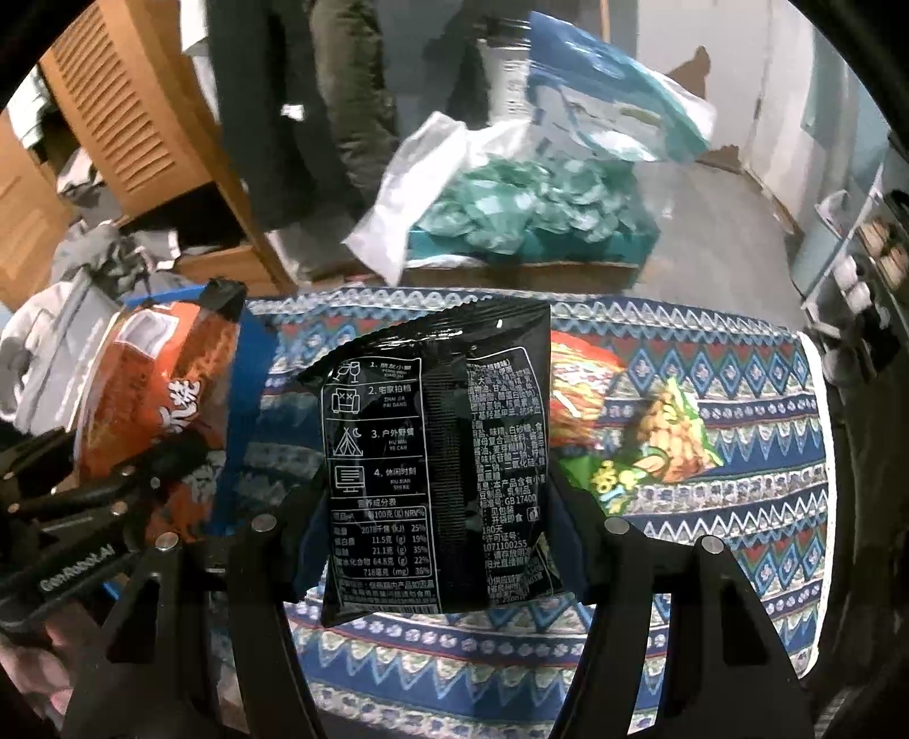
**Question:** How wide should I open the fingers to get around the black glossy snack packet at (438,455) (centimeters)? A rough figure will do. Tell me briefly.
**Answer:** Edge to edge, the black glossy snack packet at (438,455) spans 6 cm.

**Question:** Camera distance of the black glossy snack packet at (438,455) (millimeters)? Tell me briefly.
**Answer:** The camera sees the black glossy snack packet at (438,455) at a depth of 98 mm.

